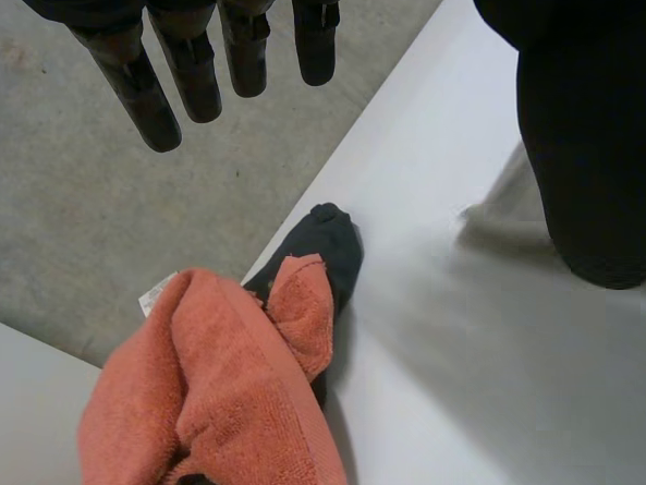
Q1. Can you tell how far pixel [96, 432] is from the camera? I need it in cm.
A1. 29.3

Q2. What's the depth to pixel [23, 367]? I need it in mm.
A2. 545

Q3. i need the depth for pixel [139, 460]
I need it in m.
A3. 0.252

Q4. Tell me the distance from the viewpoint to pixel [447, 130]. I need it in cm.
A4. 37.7

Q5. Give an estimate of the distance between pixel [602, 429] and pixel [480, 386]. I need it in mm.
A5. 56

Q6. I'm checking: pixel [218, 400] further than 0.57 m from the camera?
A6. No.

